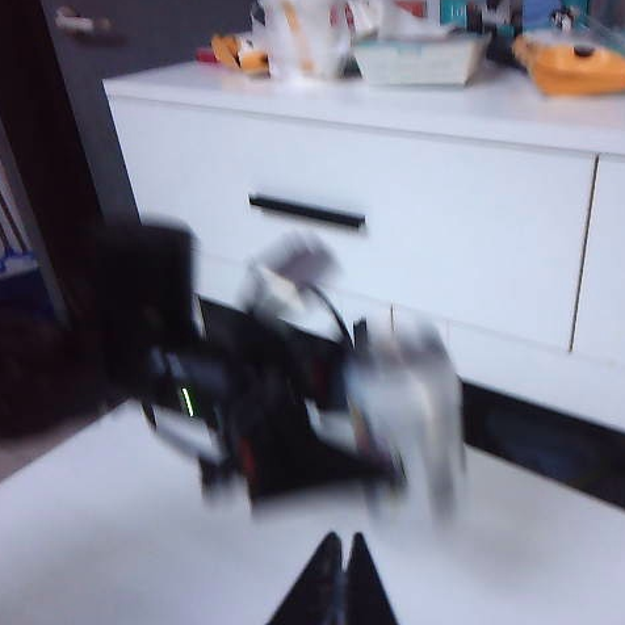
[INFO] gripper advance to level with the blurred can at <410, 403> (cm): 19.2
[INFO] the blurred can at <410, 403> lateral offset (cm): right 1.2
